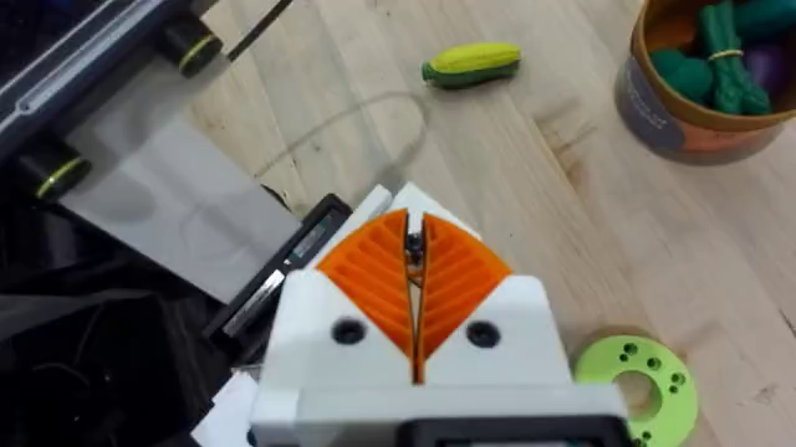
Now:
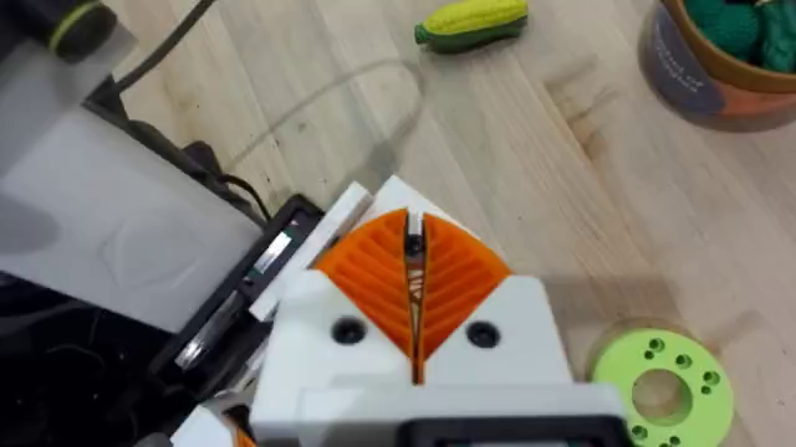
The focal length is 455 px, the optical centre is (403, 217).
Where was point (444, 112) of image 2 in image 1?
[446, 140]
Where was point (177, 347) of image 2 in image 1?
[226, 316]
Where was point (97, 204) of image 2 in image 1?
[181, 188]
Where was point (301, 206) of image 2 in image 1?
[333, 203]
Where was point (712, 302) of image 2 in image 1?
[678, 312]
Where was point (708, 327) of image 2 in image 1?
[675, 334]
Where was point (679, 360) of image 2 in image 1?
[650, 363]
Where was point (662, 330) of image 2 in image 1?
[635, 336]
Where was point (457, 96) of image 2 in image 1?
[457, 126]
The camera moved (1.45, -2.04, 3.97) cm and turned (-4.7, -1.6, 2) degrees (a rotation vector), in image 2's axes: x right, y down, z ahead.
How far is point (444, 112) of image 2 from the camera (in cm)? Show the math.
In image 1: (446, 140)
Lens distortion: small
Without the rotation = (446, 140) rotated by (4.7, 1.6, -2) degrees = (456, 99)
Disparity in y = 99 - 112 = -13 px
Pixels from centre = 99 - 217 = -118 px
Depth = (focal length * move down - pixels from centre * move ahead) / disparity = (455 * (-2.04) - (-118) * 3.97) / (-13) = (-928.2 - (-468.46)) / (-13) = -459.74 / (-13) = 35.4 cm
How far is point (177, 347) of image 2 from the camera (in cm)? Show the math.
In image 1: (226, 316)
Lens distortion: small
Without the rotation = (226, 316) rotated by (4.7, 1.6, -2) degrees = (246, 282)
Disparity in x = 246 - 177 = 69 px
Pixels from centre = 246 - 403 = -157 px
Depth = (focal length * move right - pixels from centre * move ahead) / disparity = (455 * 1.45 - (-157) * 3.97) / 69 = (659.75 - (-623.29)) / 69 = 1283.04 / 69 = 18.6 cm
